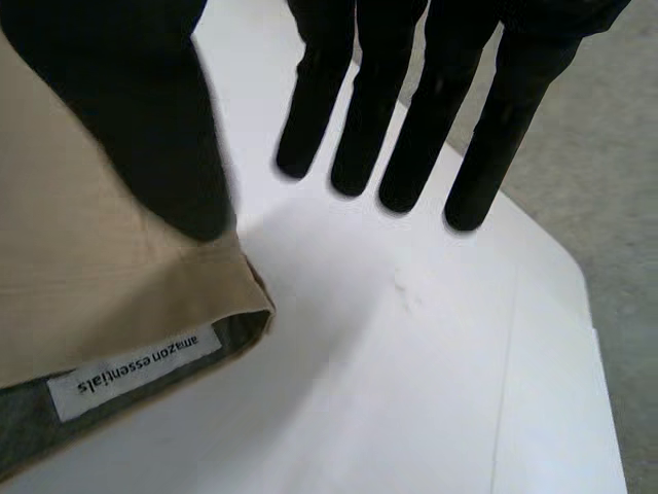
Q1. I'm trying to tell which is farther from the camera, the spot at pixel (19, 386) or the spot at pixel (433, 184).
A1. The spot at pixel (433, 184).

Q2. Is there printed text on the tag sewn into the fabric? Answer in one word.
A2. Yes

Q3. Distance of the spot at pixel (136, 389) from the lens?
A3. 16.8 cm.

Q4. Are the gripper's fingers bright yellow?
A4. No, the gripper's fingers are black.

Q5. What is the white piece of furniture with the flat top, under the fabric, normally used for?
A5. It is normally used as a surface for putting things on.

